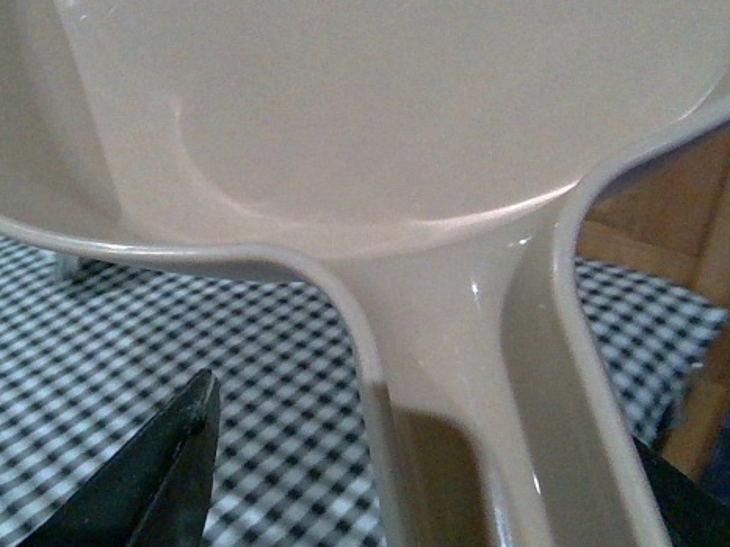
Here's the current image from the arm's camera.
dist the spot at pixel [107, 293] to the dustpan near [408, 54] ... 510 mm
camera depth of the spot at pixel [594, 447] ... 71 mm
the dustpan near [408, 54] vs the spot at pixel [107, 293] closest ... the dustpan near [408, 54]
